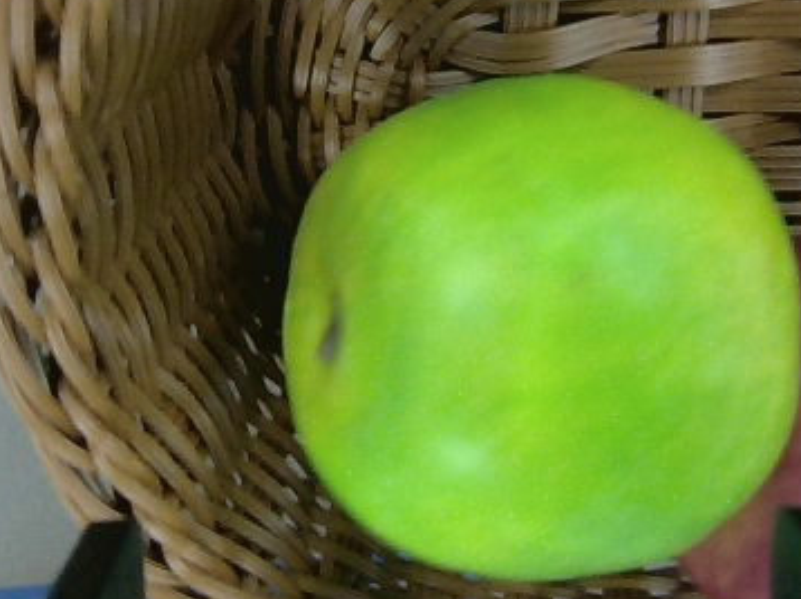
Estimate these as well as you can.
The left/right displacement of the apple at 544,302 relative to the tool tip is 0.5 inches right.
